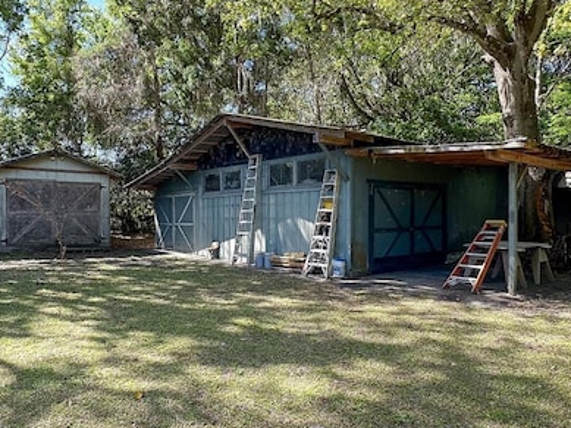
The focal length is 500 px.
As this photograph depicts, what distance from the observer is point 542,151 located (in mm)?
7281

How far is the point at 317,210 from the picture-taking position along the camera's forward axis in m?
9.35

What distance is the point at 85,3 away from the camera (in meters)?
21.6

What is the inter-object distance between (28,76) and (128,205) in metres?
6.72

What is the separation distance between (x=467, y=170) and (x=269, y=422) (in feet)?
31.8

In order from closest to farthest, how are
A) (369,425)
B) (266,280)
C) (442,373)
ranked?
(369,425)
(442,373)
(266,280)

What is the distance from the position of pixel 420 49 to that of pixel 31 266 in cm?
1019

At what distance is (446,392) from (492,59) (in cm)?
852

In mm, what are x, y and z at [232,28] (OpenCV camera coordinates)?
(-1709, -5932, 16098)

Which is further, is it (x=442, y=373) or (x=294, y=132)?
(x=294, y=132)

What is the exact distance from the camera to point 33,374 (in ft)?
11.8

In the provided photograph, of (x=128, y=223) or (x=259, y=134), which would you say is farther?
(x=128, y=223)

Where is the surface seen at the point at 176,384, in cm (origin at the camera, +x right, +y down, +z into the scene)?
(-77, 121, 344)

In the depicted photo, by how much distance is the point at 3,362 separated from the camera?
386cm

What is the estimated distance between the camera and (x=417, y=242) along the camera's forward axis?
1023cm

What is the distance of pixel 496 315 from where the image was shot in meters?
5.83

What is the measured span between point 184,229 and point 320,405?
10.9m

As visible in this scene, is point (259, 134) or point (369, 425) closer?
point (369, 425)

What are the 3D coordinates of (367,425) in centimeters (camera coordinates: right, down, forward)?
(47, 122, 284)

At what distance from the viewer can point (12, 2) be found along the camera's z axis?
61.9 ft

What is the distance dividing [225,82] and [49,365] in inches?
569

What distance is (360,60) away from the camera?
16951 mm

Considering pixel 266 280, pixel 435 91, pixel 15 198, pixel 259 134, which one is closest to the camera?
pixel 266 280
